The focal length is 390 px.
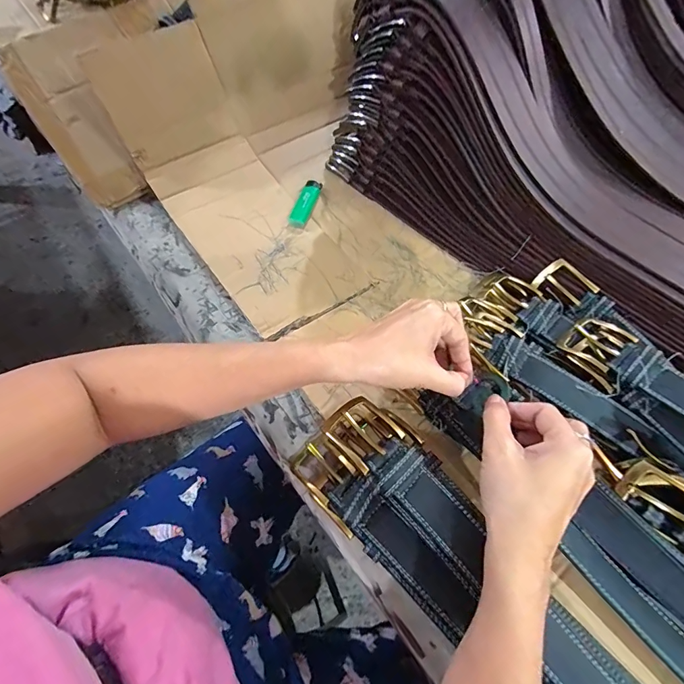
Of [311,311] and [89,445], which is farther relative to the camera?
[311,311]

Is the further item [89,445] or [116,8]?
[116,8]

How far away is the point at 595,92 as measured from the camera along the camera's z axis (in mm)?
451

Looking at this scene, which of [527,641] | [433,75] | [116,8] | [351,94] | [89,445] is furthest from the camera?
[116,8]

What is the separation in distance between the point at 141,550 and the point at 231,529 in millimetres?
85

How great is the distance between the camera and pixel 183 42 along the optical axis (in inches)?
19.09

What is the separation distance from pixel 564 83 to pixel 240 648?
0.668 m

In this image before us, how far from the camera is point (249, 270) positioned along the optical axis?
0.460 meters

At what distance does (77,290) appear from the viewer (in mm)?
1571

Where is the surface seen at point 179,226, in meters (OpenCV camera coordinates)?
(-0.210, -0.148, 0.499)

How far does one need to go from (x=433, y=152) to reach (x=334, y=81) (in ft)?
0.830

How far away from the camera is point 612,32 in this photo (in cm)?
46.5

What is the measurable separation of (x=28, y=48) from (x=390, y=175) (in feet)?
1.576

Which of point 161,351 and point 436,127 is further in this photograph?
point 436,127

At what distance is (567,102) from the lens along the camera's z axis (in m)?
0.443

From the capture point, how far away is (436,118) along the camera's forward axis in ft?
1.399

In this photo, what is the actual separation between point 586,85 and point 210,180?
478 millimetres

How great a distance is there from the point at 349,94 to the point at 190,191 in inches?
9.45

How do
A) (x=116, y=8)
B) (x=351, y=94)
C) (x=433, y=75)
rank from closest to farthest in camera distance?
(x=433, y=75) < (x=351, y=94) < (x=116, y=8)

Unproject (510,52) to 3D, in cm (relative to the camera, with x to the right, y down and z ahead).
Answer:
(18.0, -30.9, 41.3)

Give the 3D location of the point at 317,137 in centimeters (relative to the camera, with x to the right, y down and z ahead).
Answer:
(-3.7, -31.1, 58.9)

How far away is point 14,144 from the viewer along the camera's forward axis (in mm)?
1800

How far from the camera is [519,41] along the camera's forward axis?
16.55 inches
